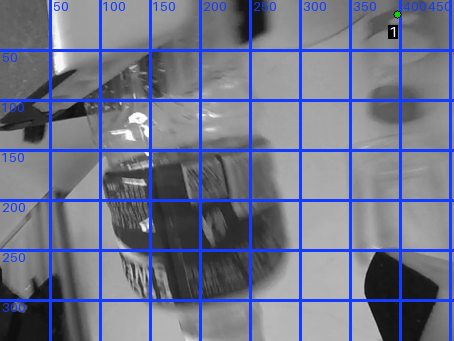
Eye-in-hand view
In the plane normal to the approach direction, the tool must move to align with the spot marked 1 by 0.20 metres right and 0.01 metres up.
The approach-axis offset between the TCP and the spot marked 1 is 0.29 metres.
